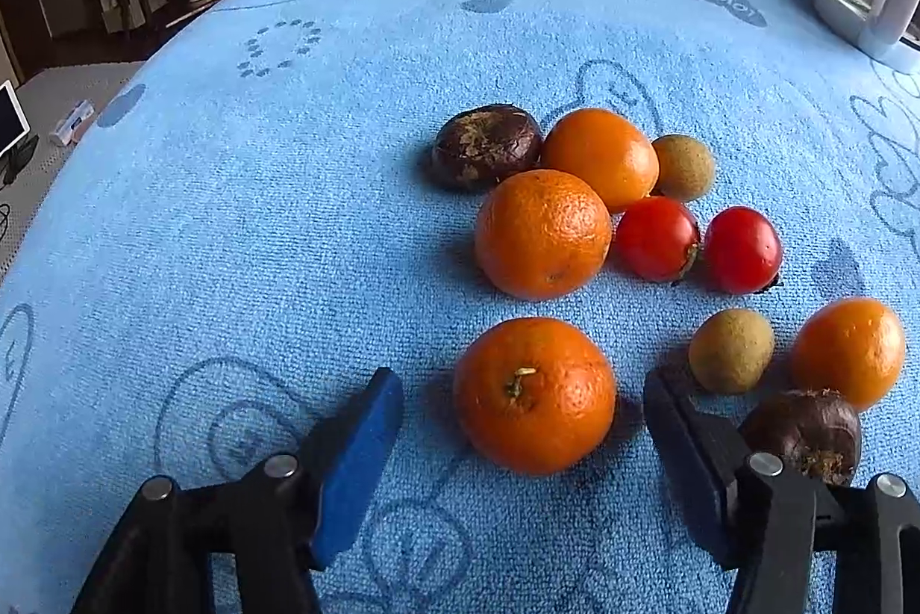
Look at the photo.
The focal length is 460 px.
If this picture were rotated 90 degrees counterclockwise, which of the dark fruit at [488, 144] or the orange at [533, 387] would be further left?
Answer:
the dark fruit
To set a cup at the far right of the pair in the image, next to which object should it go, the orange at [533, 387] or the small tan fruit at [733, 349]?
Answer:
the small tan fruit
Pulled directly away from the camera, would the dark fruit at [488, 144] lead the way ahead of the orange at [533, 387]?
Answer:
yes
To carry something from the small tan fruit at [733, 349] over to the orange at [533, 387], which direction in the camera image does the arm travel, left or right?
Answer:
left
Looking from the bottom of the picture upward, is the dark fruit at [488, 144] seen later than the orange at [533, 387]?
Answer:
yes
